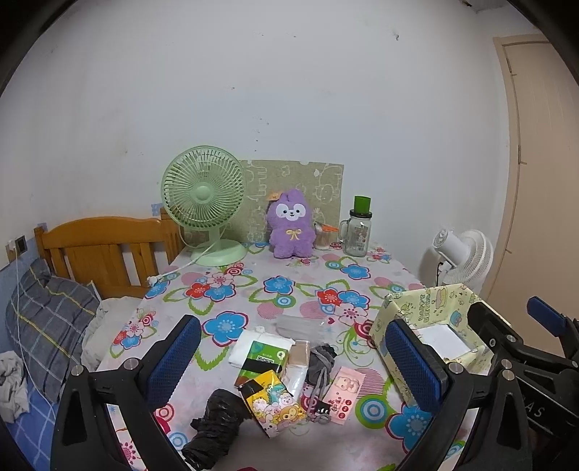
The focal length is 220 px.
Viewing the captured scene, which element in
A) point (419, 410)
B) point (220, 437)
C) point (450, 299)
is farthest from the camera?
point (450, 299)

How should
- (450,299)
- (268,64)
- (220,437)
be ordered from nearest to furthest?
(220,437), (450,299), (268,64)

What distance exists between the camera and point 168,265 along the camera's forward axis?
2.482 ft

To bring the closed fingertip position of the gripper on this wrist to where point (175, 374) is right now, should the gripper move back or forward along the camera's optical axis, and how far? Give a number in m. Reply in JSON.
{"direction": "back", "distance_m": 0.054}

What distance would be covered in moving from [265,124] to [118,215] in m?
0.646

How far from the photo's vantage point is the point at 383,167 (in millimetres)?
734

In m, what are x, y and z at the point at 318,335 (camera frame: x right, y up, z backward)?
(0.046, -0.143, -0.368)

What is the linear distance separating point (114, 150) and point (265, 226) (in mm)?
672

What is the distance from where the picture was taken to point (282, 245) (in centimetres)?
65.3

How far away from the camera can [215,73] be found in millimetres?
534

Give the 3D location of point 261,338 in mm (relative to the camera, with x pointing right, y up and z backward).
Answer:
(-48, -130, -322)

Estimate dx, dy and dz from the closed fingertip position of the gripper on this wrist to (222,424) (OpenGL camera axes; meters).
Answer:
(-0.077, -0.155, -0.054)

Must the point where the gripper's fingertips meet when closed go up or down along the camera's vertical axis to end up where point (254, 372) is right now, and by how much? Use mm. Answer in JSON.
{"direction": "down", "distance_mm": 120}

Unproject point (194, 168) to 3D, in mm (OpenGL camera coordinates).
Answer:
(-230, 198, -461)

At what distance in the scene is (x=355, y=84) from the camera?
0.603m

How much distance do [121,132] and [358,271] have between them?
95.5 centimetres

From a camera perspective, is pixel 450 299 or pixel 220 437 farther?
pixel 450 299

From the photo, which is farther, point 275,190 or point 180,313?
point 275,190

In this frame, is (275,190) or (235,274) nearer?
(235,274)

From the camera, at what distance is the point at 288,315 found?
41.7 centimetres

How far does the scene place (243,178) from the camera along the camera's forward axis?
0.520 m

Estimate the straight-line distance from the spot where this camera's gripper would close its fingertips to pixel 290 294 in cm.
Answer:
36.5

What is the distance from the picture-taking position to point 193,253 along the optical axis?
63.8cm

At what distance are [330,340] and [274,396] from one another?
17.1 centimetres

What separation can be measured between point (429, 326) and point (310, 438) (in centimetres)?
30.4

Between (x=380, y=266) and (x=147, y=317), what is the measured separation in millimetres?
617

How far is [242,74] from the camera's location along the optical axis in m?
0.551
